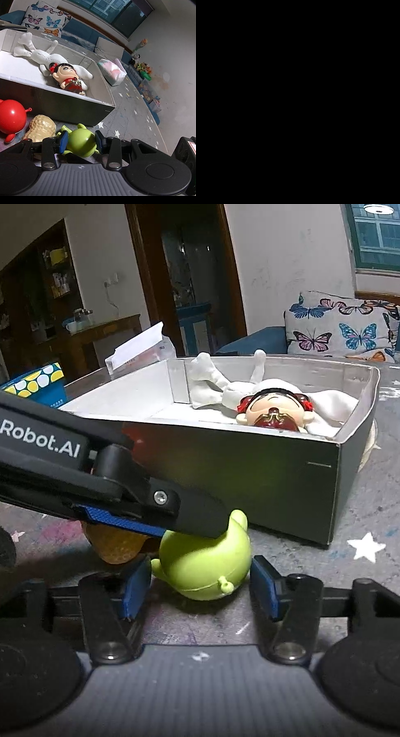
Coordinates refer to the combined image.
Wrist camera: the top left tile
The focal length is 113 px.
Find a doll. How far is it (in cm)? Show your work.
Location: (69, 79)
Opposite edges: (55, 84), (77, 74)
Apparent span = sqrt((77 - 55)**2 + (84 - 74)**2) = 24 px
Physical span ~ 5.3 cm
Depth = focal length * physical span / apparent span = 113 * 5.3 / 24 = 25.0 cm
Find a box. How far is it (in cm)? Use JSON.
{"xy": [35, 96], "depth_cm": 14.8}
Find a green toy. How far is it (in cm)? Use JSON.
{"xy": [81, 143], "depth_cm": 14.7}
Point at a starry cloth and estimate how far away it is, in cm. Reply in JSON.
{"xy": [126, 114], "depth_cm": 37.9}
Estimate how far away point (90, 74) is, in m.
0.296
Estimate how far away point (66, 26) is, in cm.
146.7
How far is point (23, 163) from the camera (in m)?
0.058
